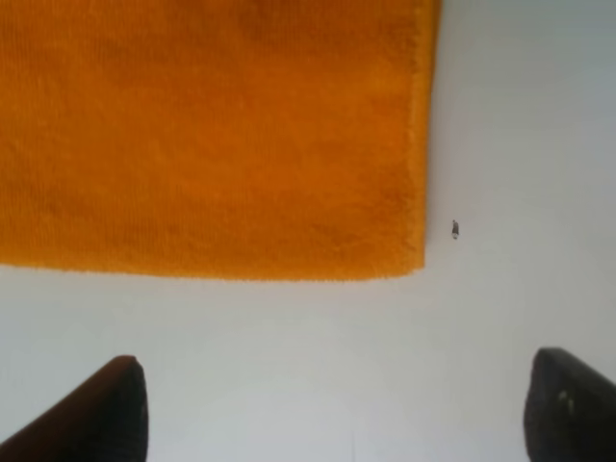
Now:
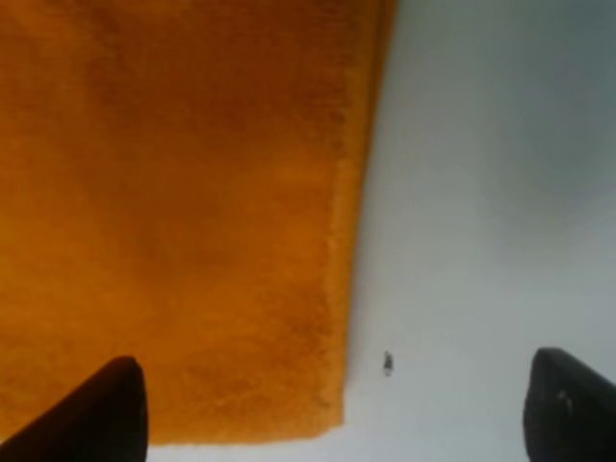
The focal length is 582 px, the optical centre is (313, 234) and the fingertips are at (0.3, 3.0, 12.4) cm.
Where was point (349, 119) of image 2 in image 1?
[419, 44]
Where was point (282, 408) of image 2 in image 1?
[381, 251]
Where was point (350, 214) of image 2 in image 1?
[423, 112]
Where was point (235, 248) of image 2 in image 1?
[343, 141]
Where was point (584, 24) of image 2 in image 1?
out of view
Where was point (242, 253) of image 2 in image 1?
[348, 144]
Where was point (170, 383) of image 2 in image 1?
[302, 236]
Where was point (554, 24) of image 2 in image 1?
out of view
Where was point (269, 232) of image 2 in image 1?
[366, 128]
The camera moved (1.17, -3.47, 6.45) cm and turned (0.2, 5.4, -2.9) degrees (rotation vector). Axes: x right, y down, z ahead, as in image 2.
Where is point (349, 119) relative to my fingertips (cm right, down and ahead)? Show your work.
Same point in image 1: (419, 44)
Lens distortion: small
Without the rotation = (419, 44) rotated by (-0.2, -5.4, 2.9) degrees = (372, 53)
Parallax in y = 53 - 119 = -66 px
Pixels from centre = 53 - 234 = -181 px
Depth = (focal length * move down - pixels from centre * move ahead) / parallax = (582 * (-3.47) - (-181) * 6.45) / (-66) = (-2019.54 - (-1167.45)) / (-66) = -852.09 / (-66) = 12.9 cm
Right of the camera = (x - centre x) * depth / focal length = (349 - 313) * 12.9 / 582 = 0.8 cm
Down from the camera = (y - centre y) * depth / focal length = (119 - 234) * 12.9 / 582 = -2.5 cm
Offset = (right, down, depth) - fingertips = (0.8, -2.5, 12.9) - (0.3, 3.0, 12.4) = (0.5, -5.5, 0.5) cm
Would the fingertips close on that exact spot? no
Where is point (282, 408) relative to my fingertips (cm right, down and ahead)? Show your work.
Same point in image 1: (381, 251)
Lens distortion: small
Without the rotation = (381, 251) rotated by (-0.2, -5.4, 2.9) degrees = (325, 255)
Parallax in y = 255 - 408 = -153 px
Pixels from centre = 255 - 234 = 21 px
Depth = (focal length * move down - pixels from centre * move ahead) / parallax = (582 * (-3.47) - 21 * 6.45) / (-153) = (-2019.54 - 135.45) / (-153) = -2154.99 / (-153) = 14.1 cm
Right of the camera = (x - centre x) * depth / focal length = (282 - 313) * 14.1 / 582 = -0.8 cm
Down from the camera = (y - centre y) * depth / focal length = (408 - 234) * 14.1 / 582 = 4.2 cm
Offset = (right, down, depth) - fingertips = (-0.8, 4.2, 14.1) - (0.3, 3.0, 12.4) = (-1.1, 1.2, 1.7) cm
Would the fingertips close on that exact spot? maybe
